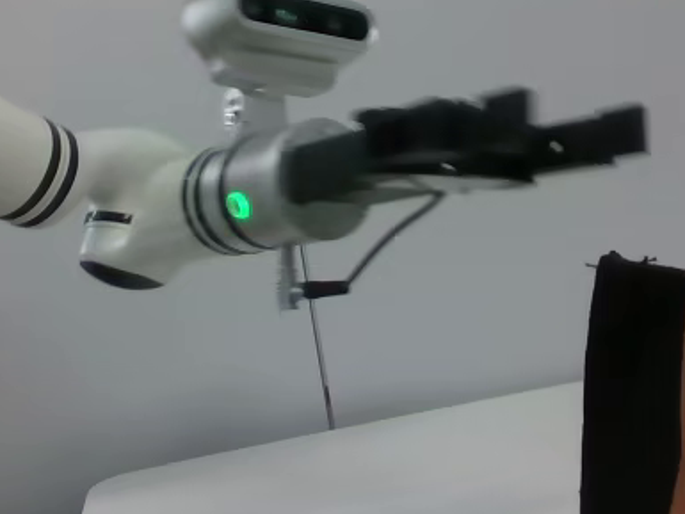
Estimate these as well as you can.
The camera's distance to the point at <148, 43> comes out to 0.842 metres.
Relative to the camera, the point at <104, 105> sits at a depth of 0.847 metres.
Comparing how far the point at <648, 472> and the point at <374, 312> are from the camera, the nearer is the point at <648, 472>.
